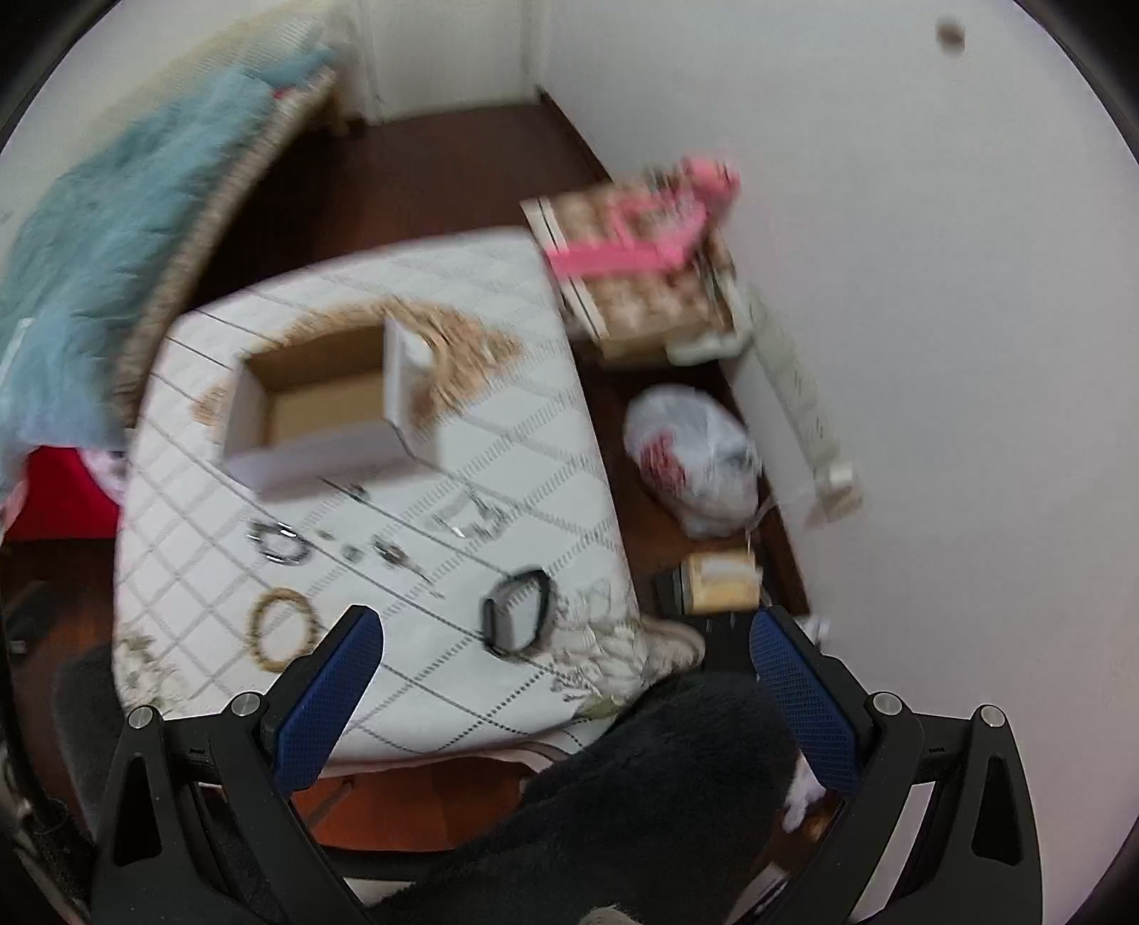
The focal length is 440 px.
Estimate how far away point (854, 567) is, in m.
0.58
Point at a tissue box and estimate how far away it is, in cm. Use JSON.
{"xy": [322, 406], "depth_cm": 39.2}
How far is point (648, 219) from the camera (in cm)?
84.8
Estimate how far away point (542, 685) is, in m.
0.32
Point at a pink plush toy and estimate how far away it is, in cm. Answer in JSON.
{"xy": [705, 191], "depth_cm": 66.1}
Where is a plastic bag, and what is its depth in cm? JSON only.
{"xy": [694, 454], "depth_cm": 70.3}
